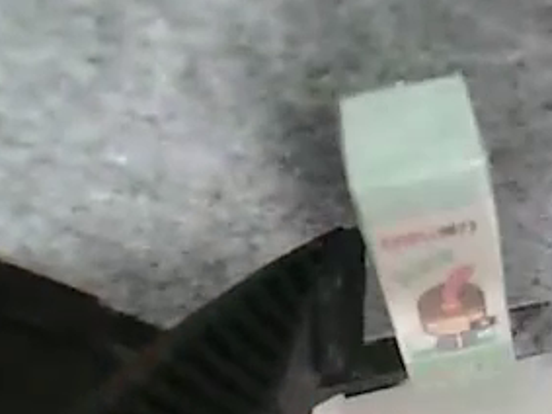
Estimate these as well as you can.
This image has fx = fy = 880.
Compute the depth of point (x=504, y=69) in camera coordinates. (in cm) Tell me briefly. Looking through the camera, point (x=504, y=69) is about 10.3 cm away.
Could you estimate how far point (x=238, y=67) is from the camera? (in cm) Tell me briefly. The picture puts point (x=238, y=67) at a depth of 10.1 cm.
Estimate the true distance between point (x=504, y=69) and the green eraser seen at (x=414, y=163). (in cm) Use a full sentence. As the crow flies, point (x=504, y=69) to the green eraser seen at (x=414, y=163) is 1.8 cm.
Say the depth of the green eraser seen at (x=414, y=163). (in cm) Use a full sentence. The depth of the green eraser seen at (x=414, y=163) is 9.7 cm.
